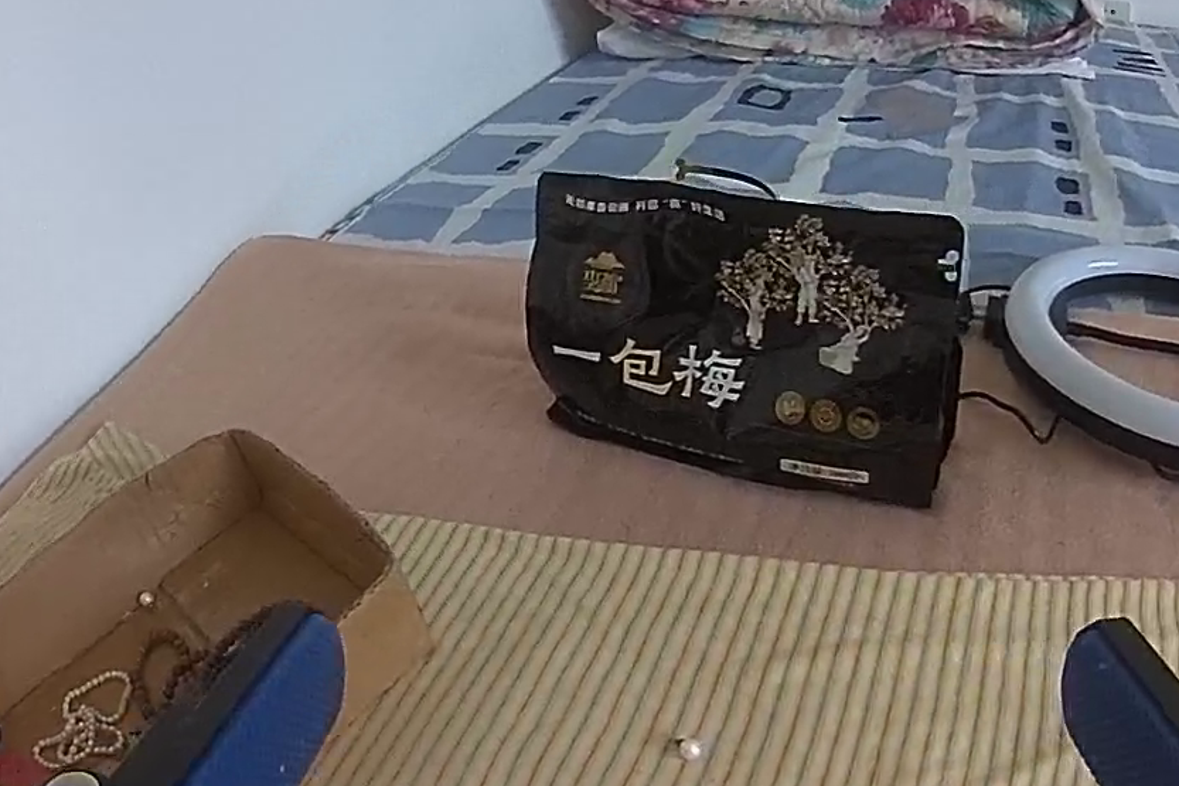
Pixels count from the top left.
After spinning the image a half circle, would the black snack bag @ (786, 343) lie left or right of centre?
left
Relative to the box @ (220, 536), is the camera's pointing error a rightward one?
yes
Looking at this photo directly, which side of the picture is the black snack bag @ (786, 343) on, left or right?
right
